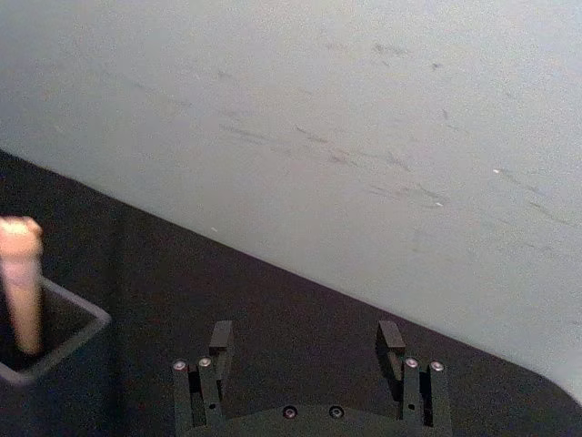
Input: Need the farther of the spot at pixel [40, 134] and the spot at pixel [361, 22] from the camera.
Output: the spot at pixel [40, 134]
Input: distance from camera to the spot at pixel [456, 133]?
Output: approximately 0.355 meters
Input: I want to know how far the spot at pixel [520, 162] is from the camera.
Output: approximately 0.345 meters
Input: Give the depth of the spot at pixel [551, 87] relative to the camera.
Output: approximately 0.314 meters
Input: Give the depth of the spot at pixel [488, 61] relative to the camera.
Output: approximately 0.322 meters
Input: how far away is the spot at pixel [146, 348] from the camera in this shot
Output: approximately 0.328 meters
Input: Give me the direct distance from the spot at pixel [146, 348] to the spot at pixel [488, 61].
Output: approximately 0.408 meters
